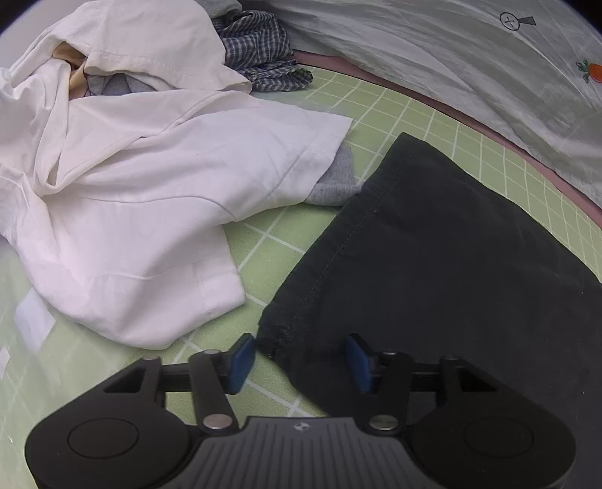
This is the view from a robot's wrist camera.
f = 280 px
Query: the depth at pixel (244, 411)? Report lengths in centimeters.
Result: 14.9 cm
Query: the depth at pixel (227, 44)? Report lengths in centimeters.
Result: 28.6 cm
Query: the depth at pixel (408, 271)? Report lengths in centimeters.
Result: 18.4 cm
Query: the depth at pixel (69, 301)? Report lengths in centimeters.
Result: 14.3 cm
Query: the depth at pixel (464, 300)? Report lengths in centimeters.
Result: 18.0 cm
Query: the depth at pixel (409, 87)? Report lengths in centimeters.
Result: 31.8 cm
